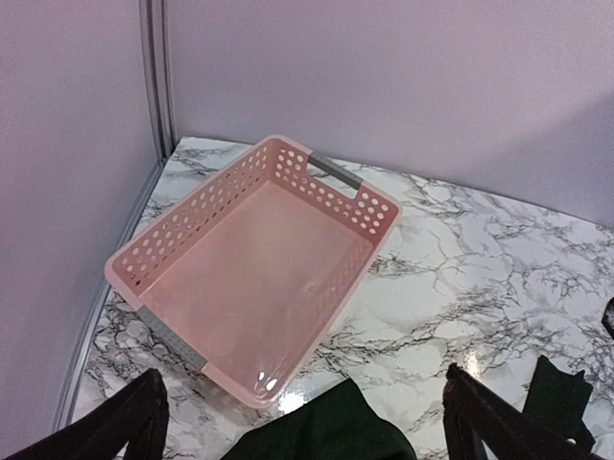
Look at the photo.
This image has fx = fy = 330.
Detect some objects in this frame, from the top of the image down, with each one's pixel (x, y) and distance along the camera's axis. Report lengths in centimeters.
1. pink plastic basket: [246, 275]; 39.3 cm
2. dark green cloth: [339, 424]; 28.4 cm

